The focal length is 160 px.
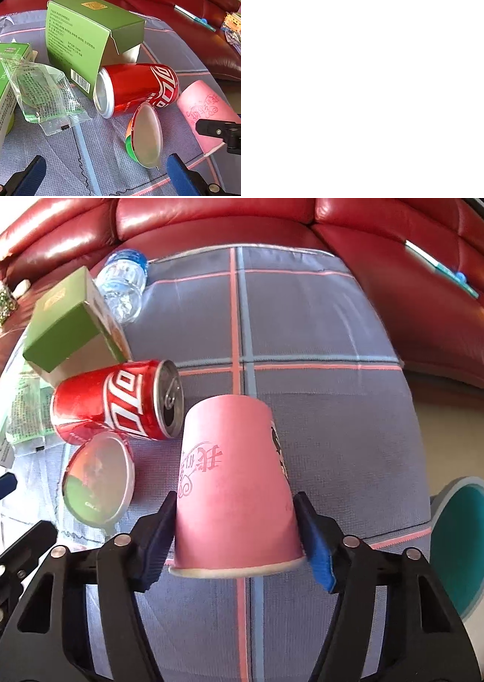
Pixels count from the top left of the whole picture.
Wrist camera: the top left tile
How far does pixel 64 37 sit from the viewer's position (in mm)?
151

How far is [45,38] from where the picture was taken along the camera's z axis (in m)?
0.24

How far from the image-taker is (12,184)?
2.37 inches

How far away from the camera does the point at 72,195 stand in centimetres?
11.8

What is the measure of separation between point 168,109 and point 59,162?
16.0 cm

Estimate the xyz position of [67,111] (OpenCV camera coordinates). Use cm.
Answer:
(-5.1, 1.3, 14.4)

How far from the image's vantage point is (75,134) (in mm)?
156

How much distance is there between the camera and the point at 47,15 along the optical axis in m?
0.15

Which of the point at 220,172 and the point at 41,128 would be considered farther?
the point at 220,172

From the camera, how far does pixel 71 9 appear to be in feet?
0.42

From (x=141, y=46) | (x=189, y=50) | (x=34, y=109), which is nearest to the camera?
(x=34, y=109)

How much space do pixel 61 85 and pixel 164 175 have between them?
0.489ft

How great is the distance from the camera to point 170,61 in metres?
0.30

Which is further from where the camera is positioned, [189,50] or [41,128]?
[189,50]

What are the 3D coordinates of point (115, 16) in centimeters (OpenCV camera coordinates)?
(-0.3, -7.8, 13.6)

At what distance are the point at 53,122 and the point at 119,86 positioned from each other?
0.222 feet

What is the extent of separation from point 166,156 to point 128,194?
65 mm
